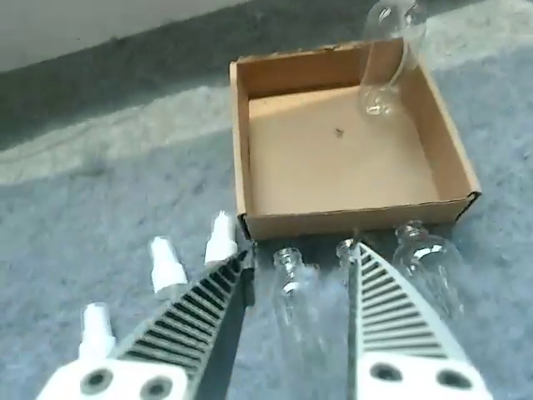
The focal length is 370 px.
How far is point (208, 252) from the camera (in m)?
0.26
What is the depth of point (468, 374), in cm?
7.2
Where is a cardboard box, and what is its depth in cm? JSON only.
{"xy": [322, 168], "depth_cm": 29.8}
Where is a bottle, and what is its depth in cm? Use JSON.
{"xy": [395, 27], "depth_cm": 25.5}
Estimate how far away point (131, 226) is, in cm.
29.4
